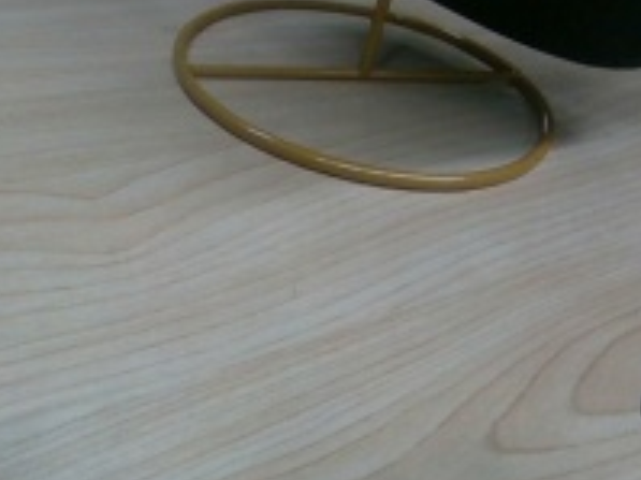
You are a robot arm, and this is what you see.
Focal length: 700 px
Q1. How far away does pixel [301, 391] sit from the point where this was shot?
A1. That's 16.5 centimeters.

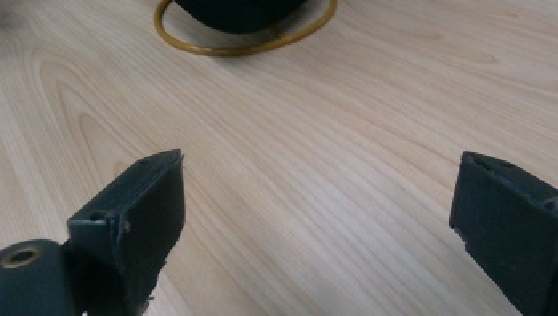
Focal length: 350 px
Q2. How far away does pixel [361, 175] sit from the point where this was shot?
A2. That's 17.6 centimeters.

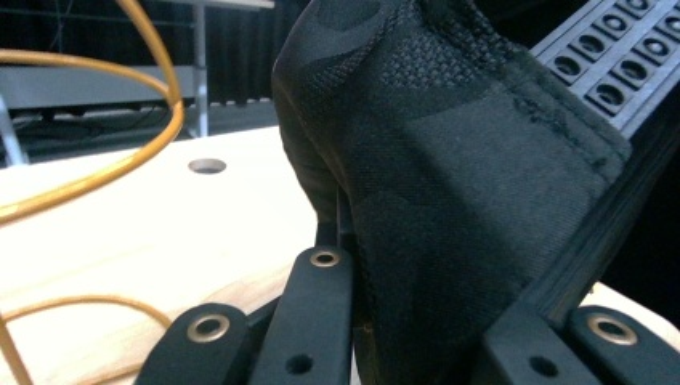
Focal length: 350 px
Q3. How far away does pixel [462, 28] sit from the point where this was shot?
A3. That's 6.9 centimeters.

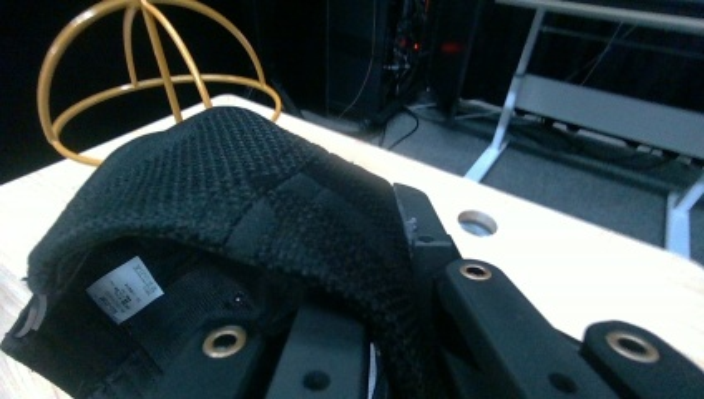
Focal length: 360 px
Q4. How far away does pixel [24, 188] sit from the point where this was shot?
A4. That's 47.6 centimeters.

